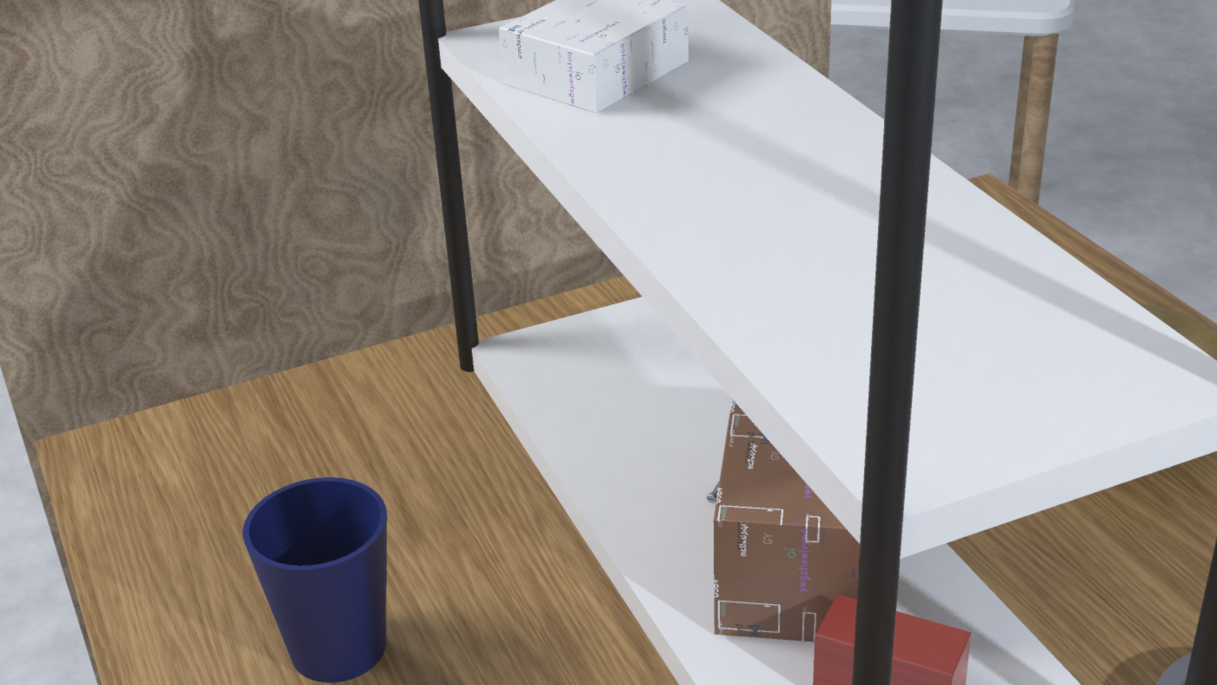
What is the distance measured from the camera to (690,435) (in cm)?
92.3

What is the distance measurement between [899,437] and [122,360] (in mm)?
889

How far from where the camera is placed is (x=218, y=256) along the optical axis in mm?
1247

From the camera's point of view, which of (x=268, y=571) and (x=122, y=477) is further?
(x=122, y=477)

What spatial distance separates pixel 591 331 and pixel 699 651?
0.294 metres

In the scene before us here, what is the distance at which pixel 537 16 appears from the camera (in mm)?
830

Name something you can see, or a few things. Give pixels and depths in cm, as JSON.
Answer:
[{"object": "cup", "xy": [329, 595], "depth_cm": 75.4}]

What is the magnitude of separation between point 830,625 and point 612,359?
0.303 meters

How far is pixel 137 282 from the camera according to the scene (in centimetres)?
122.9

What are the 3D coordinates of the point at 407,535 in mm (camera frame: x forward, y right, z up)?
(886, -112, -107)

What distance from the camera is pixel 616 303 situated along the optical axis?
1.046 m

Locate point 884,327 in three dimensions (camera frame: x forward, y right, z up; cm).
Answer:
(48.1, 8.3, 0.5)

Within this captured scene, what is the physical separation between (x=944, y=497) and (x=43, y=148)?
0.819 meters

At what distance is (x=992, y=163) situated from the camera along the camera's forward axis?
2.584 meters

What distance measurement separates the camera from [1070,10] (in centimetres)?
193.1

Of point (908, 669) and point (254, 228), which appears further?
point (254, 228)

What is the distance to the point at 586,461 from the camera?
907 mm

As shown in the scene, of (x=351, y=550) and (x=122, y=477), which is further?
(x=122, y=477)
